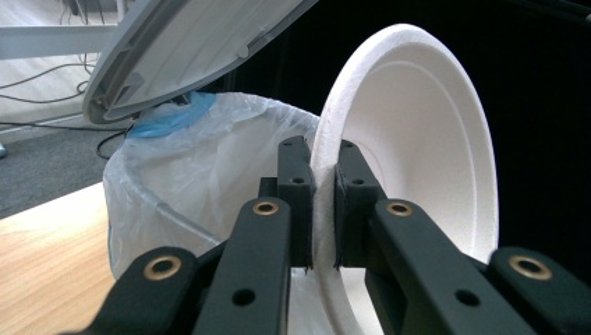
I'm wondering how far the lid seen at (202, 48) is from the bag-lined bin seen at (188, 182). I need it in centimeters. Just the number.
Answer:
12.4
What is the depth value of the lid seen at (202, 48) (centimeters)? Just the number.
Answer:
21.9
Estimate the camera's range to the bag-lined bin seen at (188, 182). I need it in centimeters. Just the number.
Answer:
28.4
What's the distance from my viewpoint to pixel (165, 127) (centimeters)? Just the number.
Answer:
22.6
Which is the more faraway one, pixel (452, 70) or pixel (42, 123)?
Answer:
pixel (42, 123)
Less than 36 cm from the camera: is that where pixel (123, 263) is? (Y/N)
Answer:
Y
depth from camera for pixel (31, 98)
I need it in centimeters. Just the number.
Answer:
166.3
